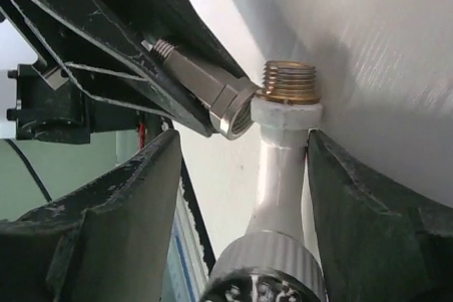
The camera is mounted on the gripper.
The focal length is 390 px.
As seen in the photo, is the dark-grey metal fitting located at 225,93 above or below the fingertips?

above

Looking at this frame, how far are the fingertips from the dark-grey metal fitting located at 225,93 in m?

0.023 m

